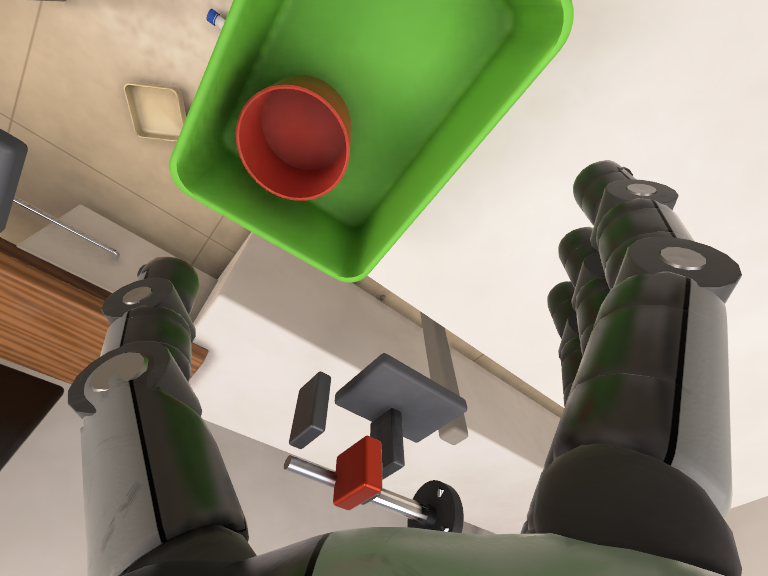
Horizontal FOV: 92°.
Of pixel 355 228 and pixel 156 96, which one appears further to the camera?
pixel 156 96

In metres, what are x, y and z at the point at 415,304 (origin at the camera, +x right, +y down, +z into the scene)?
(0.043, 0.022, 0.504)

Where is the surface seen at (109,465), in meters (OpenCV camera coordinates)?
(-0.049, 0.032, 0.067)

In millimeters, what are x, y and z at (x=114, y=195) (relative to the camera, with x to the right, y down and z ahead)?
(-874, -300, 1211)

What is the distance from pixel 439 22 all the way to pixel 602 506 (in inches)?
14.62

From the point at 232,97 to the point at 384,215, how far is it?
16.8 centimetres

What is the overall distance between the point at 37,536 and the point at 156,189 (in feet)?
3.521

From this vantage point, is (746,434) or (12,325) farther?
(12,325)

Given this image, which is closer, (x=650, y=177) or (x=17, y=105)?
(x=650, y=177)

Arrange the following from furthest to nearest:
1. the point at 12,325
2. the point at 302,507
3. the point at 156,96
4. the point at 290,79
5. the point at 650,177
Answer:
the point at 302,507, the point at 156,96, the point at 12,325, the point at 650,177, the point at 290,79

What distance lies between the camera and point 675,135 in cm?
38.0

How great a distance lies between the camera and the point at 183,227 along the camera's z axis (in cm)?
128.4

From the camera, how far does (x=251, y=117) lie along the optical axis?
31.4 centimetres

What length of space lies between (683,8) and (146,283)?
0.453 meters

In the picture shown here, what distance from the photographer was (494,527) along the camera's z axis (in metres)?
1.789

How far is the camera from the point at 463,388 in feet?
4.834

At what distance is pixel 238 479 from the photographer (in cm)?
154.4

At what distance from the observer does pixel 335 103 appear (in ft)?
0.989

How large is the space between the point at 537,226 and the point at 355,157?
22.6 cm

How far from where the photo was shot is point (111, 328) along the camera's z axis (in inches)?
4.04

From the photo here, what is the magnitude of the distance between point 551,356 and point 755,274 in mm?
272

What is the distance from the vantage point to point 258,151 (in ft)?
1.101

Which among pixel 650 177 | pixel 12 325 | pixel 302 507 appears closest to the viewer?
pixel 650 177
